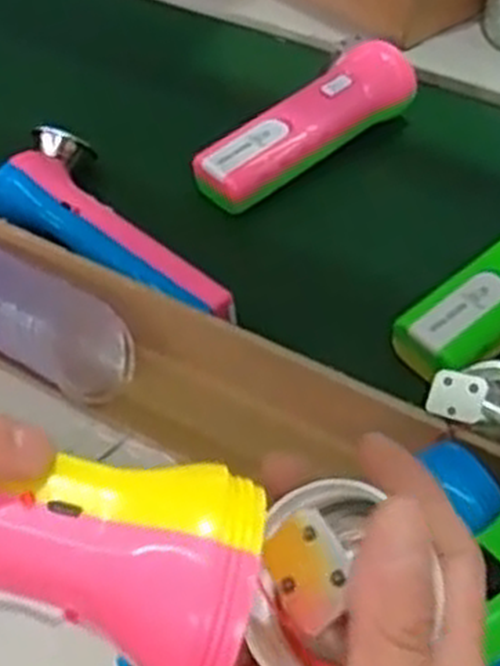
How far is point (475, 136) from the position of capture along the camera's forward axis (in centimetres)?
65.6

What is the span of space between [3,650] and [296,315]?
0.717 ft

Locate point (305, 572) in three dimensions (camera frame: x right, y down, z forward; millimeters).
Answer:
(14, 60, 261)

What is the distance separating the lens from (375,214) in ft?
1.917

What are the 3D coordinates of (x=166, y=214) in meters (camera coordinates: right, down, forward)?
(-0.052, -0.074, 0.604)

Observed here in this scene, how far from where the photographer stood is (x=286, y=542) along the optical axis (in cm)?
26.3

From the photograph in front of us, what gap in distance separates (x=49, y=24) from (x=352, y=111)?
28.2cm

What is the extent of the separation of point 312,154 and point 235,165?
56 millimetres

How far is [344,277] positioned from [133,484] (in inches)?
12.40

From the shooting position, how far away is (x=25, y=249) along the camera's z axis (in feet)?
1.637

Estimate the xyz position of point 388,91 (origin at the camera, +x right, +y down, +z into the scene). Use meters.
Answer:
(0.091, -0.158, 0.624)

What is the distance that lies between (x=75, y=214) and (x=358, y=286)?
0.528 ft

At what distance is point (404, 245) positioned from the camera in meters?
0.565

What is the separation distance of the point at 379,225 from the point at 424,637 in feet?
1.203

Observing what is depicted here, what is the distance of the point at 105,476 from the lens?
25.1cm

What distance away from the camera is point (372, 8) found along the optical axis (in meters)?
0.703

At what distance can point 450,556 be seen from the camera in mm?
277

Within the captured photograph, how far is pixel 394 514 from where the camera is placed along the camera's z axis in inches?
9.55
